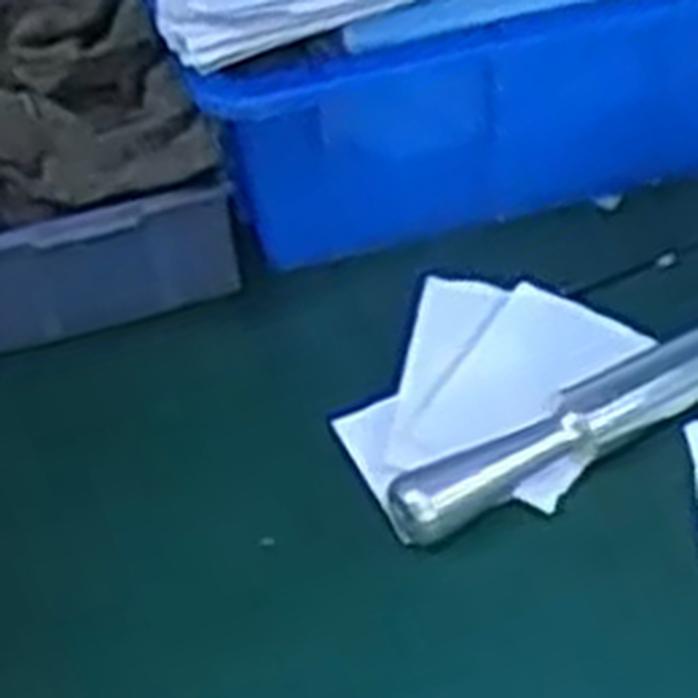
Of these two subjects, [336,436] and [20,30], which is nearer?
[336,436]

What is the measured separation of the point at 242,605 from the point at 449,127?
16.9cm

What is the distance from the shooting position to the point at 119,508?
537 millimetres

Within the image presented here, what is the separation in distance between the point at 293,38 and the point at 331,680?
188 millimetres

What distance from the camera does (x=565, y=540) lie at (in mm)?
504

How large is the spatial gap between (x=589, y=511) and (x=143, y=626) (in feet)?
0.453

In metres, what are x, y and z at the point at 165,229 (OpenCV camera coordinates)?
(-0.059, -0.038, 0.555)

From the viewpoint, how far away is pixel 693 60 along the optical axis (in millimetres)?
551

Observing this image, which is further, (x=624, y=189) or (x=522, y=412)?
(x=624, y=189)

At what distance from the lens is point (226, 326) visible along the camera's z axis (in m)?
0.588

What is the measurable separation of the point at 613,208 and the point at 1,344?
216 mm

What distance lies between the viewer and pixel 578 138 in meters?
0.573

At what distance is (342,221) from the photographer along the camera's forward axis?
0.580 metres

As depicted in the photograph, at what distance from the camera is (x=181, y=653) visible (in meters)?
0.493

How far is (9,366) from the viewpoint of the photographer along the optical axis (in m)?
0.591

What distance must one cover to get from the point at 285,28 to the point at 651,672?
0.213 metres

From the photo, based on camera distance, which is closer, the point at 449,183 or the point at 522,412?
the point at 522,412

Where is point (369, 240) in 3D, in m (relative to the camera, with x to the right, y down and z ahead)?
(0.007, -0.037, 0.590)

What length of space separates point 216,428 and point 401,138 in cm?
11.1

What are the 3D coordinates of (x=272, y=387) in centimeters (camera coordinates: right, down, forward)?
(-2.5, 1.3, 56.5)

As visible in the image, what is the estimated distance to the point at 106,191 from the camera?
21.62 inches
